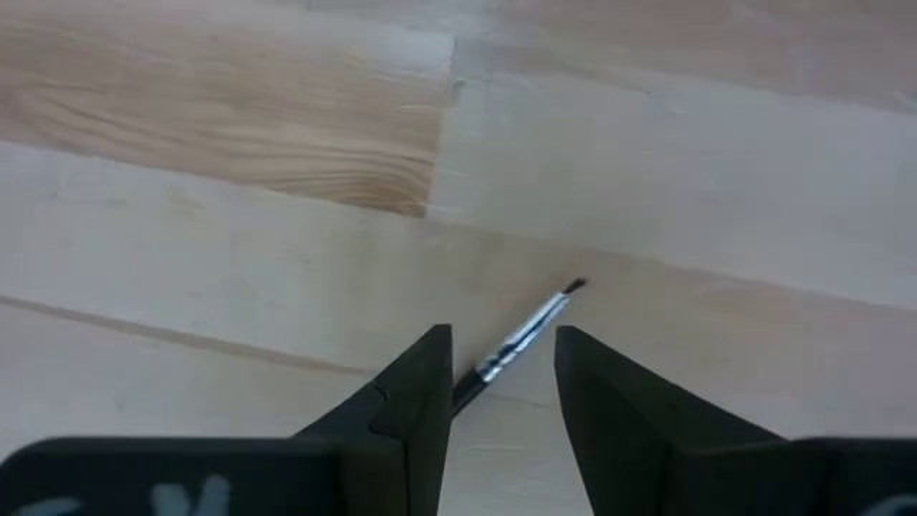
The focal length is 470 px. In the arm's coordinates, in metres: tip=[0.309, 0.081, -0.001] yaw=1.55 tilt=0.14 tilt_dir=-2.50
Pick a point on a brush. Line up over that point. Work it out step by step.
Brush: at (519, 344)
Where the gripper would land: (504, 319)
Error right in the picture ~ 0.003 m
Error up in the picture ~ -0.007 m
Picture right, in the arm's axes = (cos(yaw), sin(yaw)) = (cos(1.55), sin(1.55)) = (0.021, 1.000)
Picture up, in the arm's axes = (-sin(yaw), cos(yaw)) = (-1.000, 0.021)
Move = error right * picture right + error up * picture up = 0.003 * (0.021, 1.000) + (-0.007) * (-1.000, 0.021) = (0.007, 0.003) m
Target = tip + move = (0.309, 0.081) + (0.007, 0.003) = (0.316, 0.084) m
Length of the move = sqrt(0.007**2 + 0.003**2) = 0.008 m
Lined up before the move (within 0.02 m)? 0.008 < 0.02, so yes
